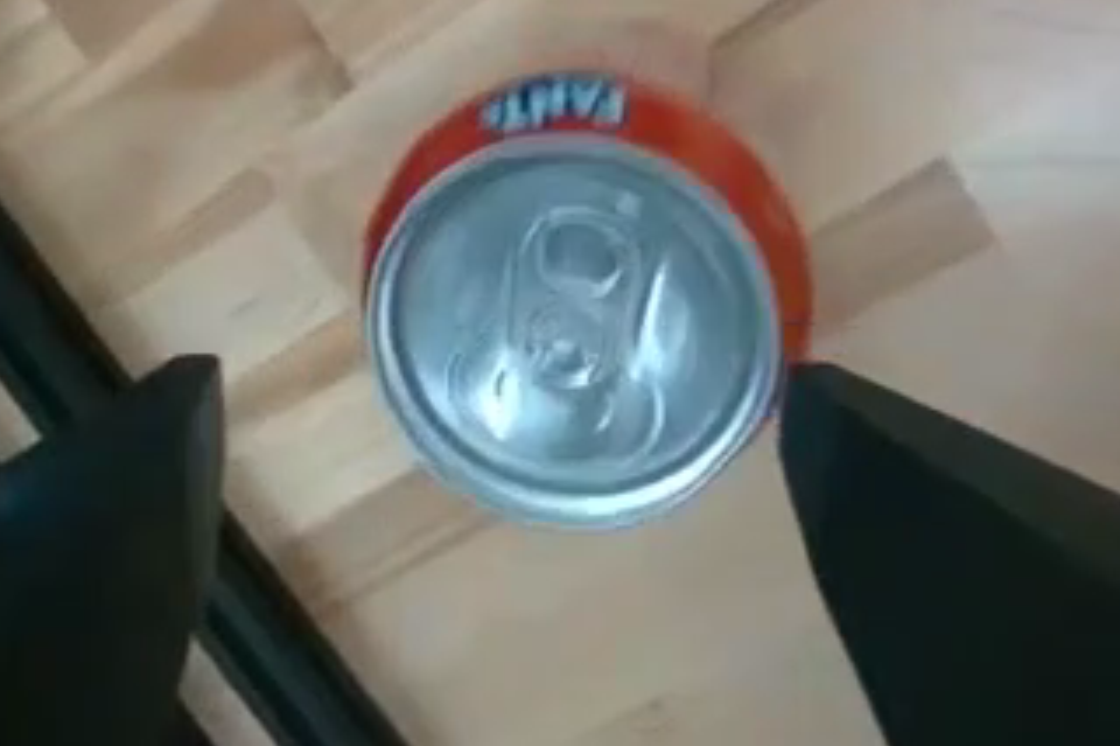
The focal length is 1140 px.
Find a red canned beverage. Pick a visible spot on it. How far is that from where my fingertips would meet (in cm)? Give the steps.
Where the fingertips would meet: pixel (507, 410), depth ≈ 11.0 cm
Red canned beverage: pixel (586, 306), depth ≈ 18.4 cm
Forward = object depth - fingertip depth = 18.4 - 11.0 = 7.4 cm
Right of the fingertips ≈ 2.0 cm
Down from the fingertips ≈ -0.4 cm
Straight-line distance = √(forward² + right² + down²) = √(7.4² + 2.0² + (-0.4)²) = 7.7 cm
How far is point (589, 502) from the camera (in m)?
0.182
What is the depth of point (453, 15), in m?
0.269
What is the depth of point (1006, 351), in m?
0.256
